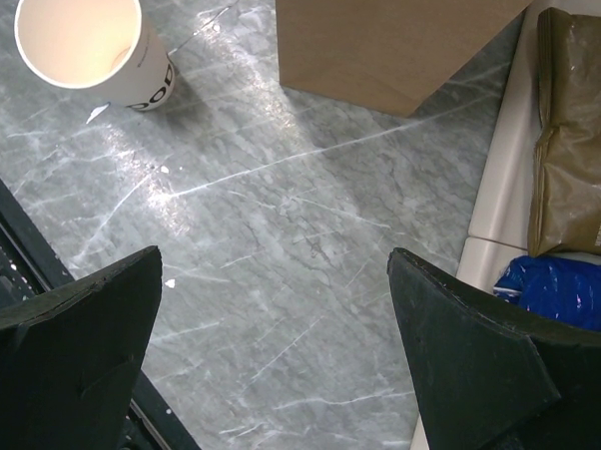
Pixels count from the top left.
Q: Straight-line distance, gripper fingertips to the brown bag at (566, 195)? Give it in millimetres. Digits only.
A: 264
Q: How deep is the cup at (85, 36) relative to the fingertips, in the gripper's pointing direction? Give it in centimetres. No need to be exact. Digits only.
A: 23
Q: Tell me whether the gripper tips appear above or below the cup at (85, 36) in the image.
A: below
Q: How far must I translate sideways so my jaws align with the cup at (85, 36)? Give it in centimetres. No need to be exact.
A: left 16
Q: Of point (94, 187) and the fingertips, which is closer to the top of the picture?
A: point (94, 187)
